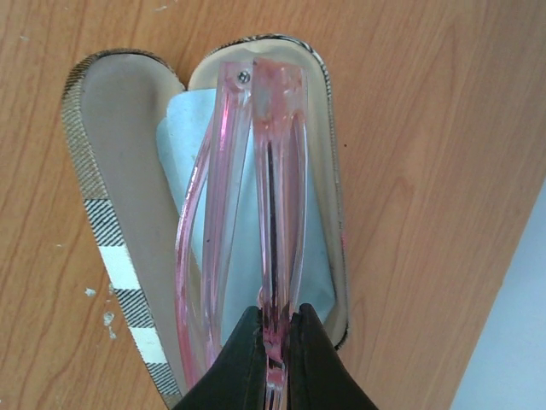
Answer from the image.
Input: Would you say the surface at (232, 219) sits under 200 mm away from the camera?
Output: yes
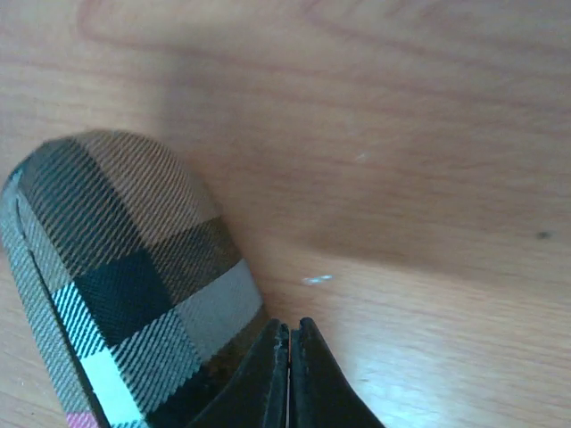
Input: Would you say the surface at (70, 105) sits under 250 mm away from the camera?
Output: yes
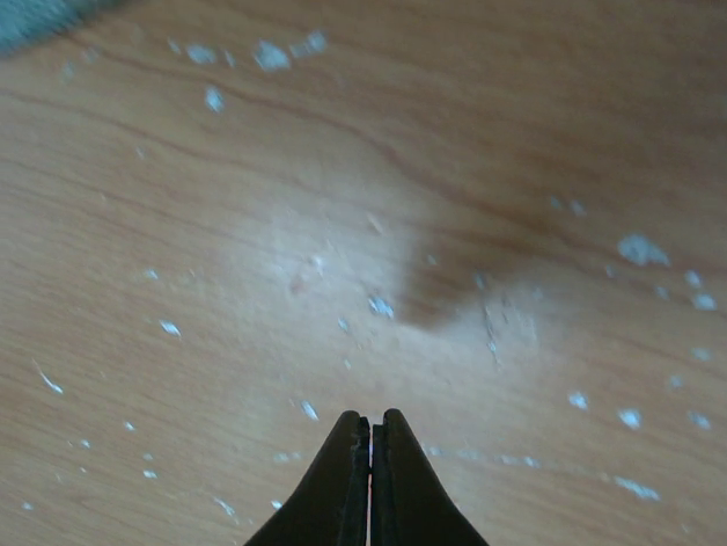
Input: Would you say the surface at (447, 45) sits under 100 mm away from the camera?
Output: yes
